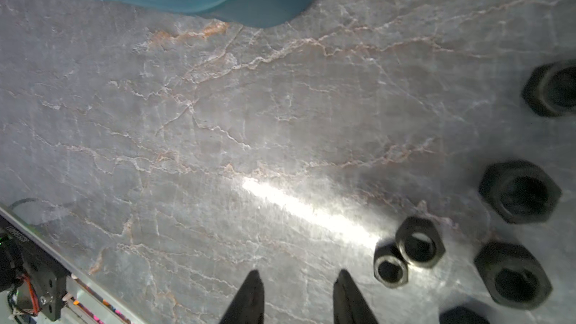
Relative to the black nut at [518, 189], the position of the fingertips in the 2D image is lower.
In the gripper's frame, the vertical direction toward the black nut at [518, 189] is up.
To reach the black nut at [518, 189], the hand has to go right.
